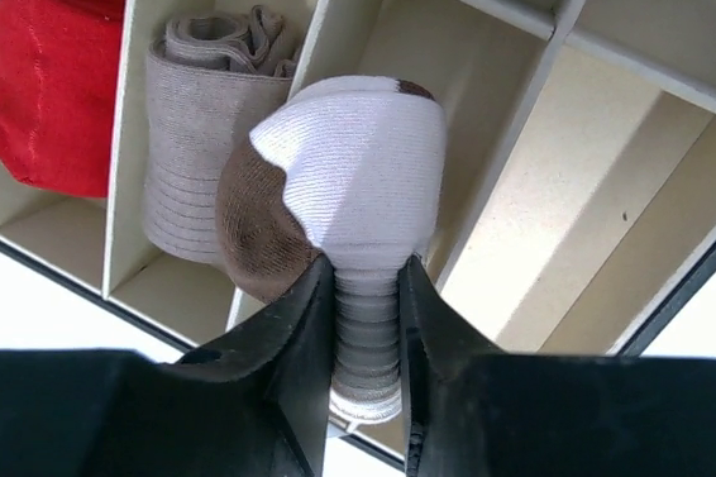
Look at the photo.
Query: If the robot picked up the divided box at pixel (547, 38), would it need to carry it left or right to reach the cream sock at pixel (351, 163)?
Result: left
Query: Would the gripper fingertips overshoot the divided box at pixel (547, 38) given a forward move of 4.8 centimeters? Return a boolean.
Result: true
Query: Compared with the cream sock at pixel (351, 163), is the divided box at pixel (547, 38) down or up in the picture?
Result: up
